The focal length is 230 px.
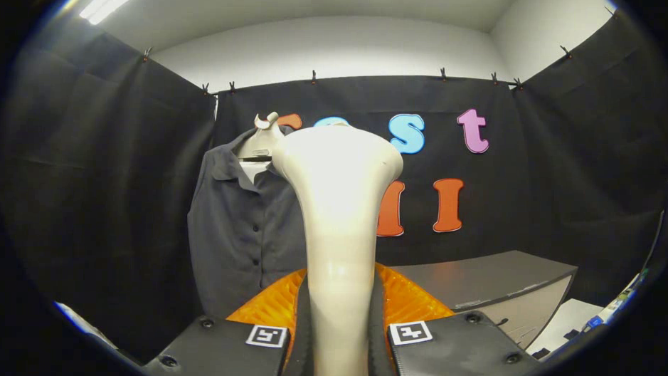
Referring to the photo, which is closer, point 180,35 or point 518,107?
point 518,107

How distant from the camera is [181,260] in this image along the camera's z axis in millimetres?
981

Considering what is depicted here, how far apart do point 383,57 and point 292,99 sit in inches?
51.85

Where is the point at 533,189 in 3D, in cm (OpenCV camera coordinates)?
(121.6, 4.6, 103.5)

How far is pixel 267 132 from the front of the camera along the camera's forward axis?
610mm

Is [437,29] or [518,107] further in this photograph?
[437,29]

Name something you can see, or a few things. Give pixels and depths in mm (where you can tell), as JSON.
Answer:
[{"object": "dark grey buttoned shirt", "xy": [243, 233], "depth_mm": 547}, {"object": "pale hanger", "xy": [264, 136]}, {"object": "cream garment steamer", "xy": [338, 239], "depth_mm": 118}]

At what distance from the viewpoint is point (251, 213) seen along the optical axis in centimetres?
55.4

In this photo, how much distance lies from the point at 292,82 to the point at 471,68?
1949 millimetres

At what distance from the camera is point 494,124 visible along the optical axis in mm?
1151

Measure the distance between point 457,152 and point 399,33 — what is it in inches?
76.03

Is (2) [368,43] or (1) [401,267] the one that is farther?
(2) [368,43]

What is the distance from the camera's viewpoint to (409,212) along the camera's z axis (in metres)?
1.198

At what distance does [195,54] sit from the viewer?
2.174 m

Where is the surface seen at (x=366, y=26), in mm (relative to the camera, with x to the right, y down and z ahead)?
(352, -2089, 2022)

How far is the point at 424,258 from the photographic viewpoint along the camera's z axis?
1.167 metres

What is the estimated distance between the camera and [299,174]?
0.139 metres

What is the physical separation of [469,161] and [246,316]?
1.370m
